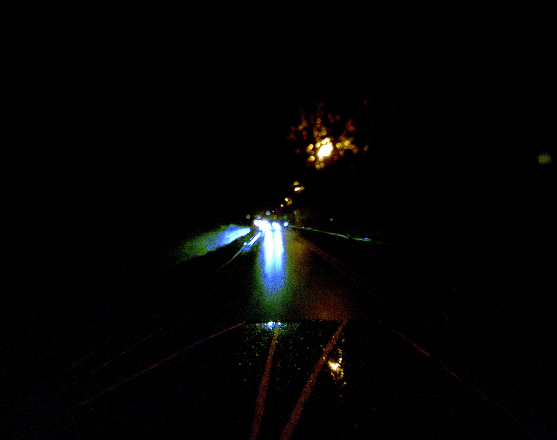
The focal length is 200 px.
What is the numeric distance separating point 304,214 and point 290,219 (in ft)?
107

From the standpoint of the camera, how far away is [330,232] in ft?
67.7

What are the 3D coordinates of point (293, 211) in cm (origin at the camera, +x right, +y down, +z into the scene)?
(480, -373, 6717)

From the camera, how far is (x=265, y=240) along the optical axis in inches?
661

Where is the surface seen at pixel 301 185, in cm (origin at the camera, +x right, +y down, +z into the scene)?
(223, -368, 1983)

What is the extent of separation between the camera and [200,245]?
796 cm

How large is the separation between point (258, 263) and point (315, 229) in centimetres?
1990

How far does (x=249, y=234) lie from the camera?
21.7 m

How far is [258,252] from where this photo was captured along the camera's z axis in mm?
10383

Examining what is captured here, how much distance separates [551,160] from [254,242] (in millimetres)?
14333

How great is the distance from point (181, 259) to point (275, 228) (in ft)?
81.0

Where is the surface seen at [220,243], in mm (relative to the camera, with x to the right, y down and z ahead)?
(-3224, 1163, 10689)

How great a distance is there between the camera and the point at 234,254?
29.5ft

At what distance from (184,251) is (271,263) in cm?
314

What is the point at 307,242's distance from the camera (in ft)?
44.0

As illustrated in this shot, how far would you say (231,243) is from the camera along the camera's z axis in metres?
13.1

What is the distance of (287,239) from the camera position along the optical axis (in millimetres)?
16145
